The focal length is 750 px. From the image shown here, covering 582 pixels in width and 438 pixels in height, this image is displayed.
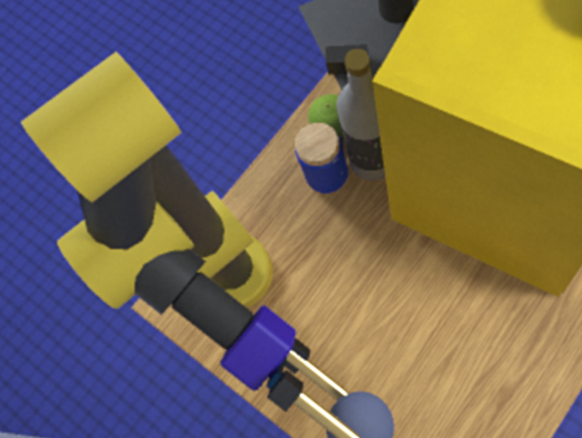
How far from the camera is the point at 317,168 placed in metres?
1.09

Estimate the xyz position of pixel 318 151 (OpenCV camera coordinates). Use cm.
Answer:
(4.0, -9.6, 107.5)

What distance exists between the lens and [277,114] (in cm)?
228.2

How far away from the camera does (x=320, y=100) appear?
1.17 m

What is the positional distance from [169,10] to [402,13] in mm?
1408

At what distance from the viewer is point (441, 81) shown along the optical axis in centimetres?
74.1

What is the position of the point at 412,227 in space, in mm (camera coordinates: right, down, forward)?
(184, 12, 1129)

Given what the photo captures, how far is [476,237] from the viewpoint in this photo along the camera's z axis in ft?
3.34

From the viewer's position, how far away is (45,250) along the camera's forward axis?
2259mm

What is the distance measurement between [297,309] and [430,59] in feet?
1.63

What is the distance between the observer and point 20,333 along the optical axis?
2.19 m

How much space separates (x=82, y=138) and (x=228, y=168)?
1.65 meters

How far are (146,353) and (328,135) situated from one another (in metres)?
1.21

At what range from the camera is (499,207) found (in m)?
0.88
